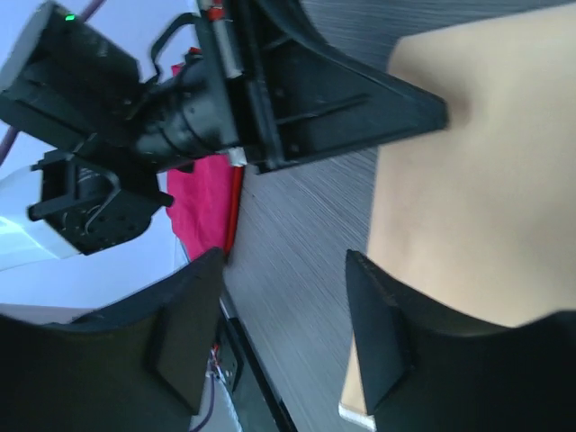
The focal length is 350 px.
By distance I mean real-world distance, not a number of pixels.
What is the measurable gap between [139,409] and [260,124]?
5.51 inches

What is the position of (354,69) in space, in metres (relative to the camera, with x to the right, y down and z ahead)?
(0.031, -0.069, 0.166)

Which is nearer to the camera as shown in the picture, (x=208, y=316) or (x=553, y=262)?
(x=208, y=316)

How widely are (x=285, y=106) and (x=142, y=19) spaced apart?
1.630ft

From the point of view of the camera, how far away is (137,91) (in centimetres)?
20.6

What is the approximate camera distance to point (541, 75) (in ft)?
0.468

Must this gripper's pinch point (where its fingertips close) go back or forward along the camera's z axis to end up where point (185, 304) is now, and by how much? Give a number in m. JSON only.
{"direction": "back", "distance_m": 0.054}

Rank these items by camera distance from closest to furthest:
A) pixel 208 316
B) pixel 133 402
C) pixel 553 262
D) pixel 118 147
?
pixel 133 402 < pixel 208 316 < pixel 553 262 < pixel 118 147

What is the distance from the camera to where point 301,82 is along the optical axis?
17.8 centimetres

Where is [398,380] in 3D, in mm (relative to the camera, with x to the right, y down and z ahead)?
(24, 36, 77)

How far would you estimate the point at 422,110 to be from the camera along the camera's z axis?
0.522 ft

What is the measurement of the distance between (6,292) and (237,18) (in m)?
0.765

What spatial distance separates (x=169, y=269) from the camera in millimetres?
827

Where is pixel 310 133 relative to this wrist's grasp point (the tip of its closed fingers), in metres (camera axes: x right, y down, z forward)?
(0.014, -0.060, 0.034)

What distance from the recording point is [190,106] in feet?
0.655

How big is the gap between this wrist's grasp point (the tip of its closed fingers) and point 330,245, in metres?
0.136

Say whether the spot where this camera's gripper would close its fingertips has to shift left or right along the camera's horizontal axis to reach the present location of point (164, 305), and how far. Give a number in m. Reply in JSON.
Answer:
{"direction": "left", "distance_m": 0.027}

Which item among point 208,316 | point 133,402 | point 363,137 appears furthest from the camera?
point 363,137

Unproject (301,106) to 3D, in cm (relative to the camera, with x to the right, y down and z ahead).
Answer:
(0.6, -5.6, 18.0)

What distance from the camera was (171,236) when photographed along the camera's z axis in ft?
2.584

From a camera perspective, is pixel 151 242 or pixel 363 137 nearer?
pixel 363 137

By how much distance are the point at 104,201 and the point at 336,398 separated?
0.233 metres

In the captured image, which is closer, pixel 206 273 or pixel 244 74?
pixel 206 273

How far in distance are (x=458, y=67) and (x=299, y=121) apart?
8.4 centimetres

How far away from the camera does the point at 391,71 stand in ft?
0.700

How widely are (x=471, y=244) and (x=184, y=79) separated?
0.178 meters

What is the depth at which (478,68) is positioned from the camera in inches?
6.53
